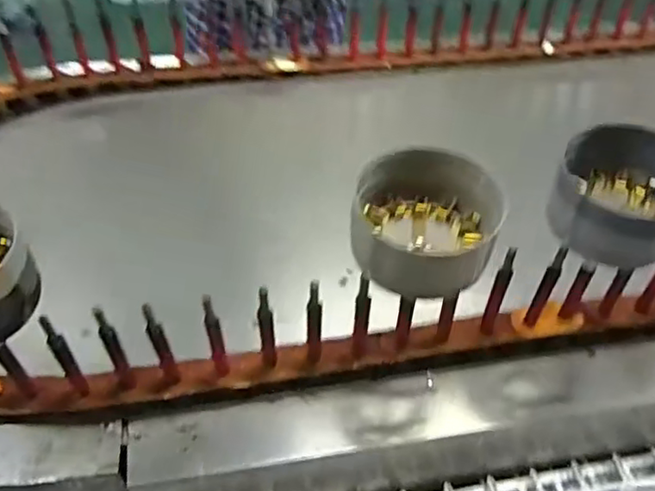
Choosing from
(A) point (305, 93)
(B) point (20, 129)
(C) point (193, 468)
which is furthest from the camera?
(A) point (305, 93)

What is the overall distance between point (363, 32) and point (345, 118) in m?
0.16

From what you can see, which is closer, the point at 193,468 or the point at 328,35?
the point at 193,468

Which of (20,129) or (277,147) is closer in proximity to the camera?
(20,129)

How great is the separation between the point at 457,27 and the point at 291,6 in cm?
30.3

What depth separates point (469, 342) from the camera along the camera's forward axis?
0.74 meters

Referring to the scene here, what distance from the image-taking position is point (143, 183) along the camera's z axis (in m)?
1.22

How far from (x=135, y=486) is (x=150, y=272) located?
2.150 feet

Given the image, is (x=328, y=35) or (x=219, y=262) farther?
(x=219, y=262)

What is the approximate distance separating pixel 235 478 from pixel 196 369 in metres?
0.14

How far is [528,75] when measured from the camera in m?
1.27

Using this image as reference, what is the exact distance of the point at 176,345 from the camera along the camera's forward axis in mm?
1316

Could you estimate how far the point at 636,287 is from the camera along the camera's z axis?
73.5cm

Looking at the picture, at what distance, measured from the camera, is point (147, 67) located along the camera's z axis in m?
1.19

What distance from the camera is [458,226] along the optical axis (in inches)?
25.00

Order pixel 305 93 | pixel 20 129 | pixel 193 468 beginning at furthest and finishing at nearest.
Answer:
pixel 305 93, pixel 20 129, pixel 193 468

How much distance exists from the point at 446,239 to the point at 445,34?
0.69 m

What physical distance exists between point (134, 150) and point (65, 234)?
7.80 inches

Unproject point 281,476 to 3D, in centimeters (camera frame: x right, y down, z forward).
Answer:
(-5.8, 28.8, 74.2)

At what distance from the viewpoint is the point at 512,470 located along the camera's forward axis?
0.75 meters

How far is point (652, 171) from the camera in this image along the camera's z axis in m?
0.67

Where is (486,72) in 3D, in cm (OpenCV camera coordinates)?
(30.9, -32.3, 127.5)

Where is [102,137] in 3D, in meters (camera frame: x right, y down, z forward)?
(-0.394, -0.180, 1.158)
